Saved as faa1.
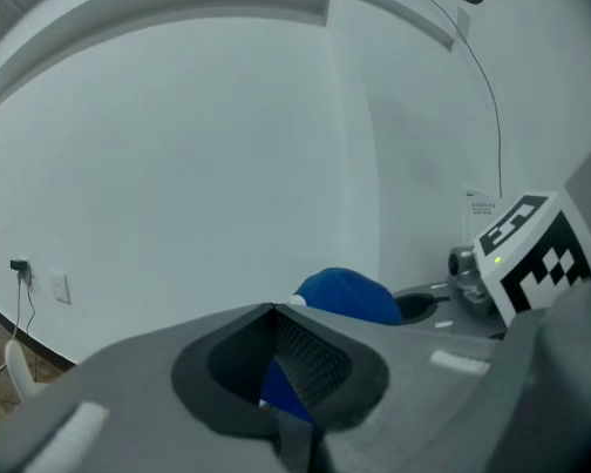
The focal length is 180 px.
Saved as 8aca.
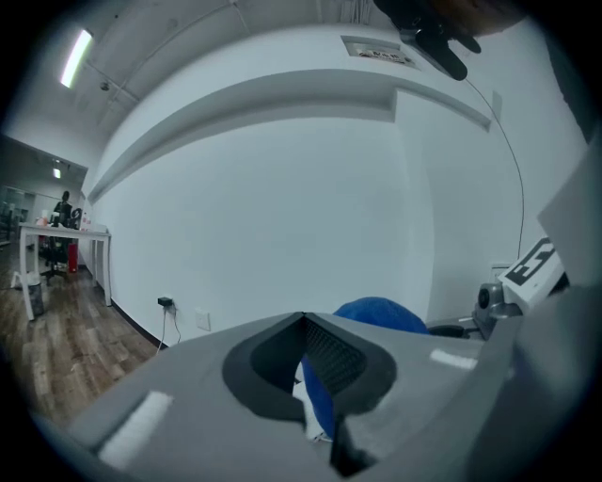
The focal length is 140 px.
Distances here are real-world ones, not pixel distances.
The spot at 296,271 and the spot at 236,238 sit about 26.6 cm from each other.
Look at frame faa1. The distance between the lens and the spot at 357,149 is 39.0 cm.
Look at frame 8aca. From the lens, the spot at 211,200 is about 55.5 cm away.
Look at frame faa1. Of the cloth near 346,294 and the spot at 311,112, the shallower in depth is the cloth near 346,294.
